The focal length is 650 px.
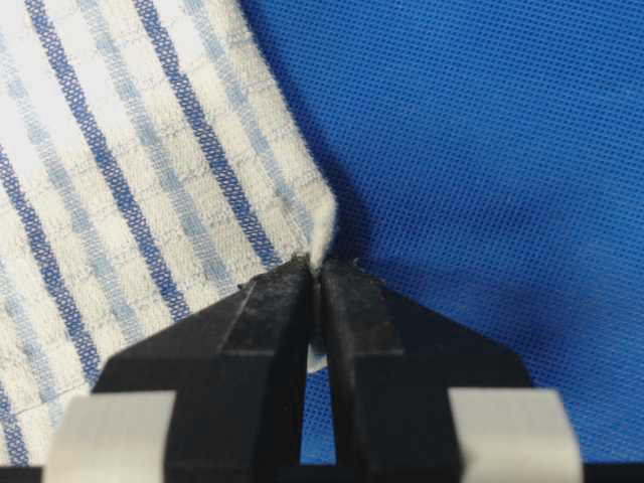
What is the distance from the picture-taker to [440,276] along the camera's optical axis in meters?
0.163

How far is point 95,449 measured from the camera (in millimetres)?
73

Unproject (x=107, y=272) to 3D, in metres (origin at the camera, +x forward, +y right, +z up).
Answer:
(0.172, -0.055, -0.006)

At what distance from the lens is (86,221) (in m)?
0.172

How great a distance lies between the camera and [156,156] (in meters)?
0.170

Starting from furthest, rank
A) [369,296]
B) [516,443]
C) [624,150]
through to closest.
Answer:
[624,150] → [369,296] → [516,443]

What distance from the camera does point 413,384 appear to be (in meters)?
0.080

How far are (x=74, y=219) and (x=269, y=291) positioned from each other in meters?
0.075

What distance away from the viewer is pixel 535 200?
0.161 metres

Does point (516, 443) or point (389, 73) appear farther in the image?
point (389, 73)

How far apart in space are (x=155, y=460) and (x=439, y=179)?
109 mm

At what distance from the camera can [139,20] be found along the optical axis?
17.1cm

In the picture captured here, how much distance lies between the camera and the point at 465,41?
0.163 m

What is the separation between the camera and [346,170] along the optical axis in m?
0.167

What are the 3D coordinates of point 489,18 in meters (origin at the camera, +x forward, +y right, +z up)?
(0.163, 0.043, 0.058)

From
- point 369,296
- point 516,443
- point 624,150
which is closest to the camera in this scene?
point 516,443

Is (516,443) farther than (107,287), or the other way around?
(107,287)

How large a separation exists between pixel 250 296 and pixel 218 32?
82 millimetres

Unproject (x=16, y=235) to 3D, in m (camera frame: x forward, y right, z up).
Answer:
(0.174, -0.080, 0.004)

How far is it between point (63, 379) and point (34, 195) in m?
0.050

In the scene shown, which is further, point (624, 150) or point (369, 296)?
point (624, 150)

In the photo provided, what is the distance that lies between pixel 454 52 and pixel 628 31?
4.2cm

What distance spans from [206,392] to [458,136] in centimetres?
10.8
